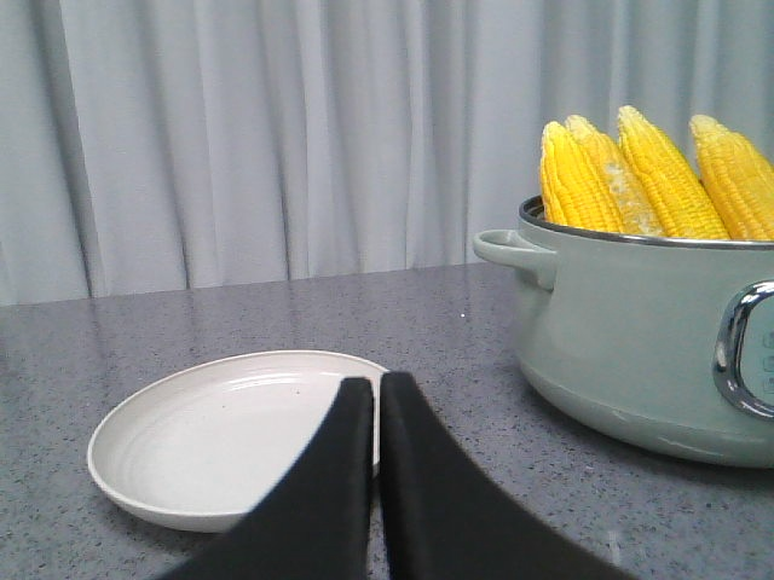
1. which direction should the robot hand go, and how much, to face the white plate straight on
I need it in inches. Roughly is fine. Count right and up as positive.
[-4, -7]
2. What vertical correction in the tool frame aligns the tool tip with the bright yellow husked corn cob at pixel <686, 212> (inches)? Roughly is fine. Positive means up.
-2
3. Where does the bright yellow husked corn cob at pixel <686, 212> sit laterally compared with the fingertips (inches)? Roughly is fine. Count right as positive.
9
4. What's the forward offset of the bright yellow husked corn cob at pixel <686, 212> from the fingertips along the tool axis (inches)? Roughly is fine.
13
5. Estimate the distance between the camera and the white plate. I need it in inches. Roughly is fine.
15
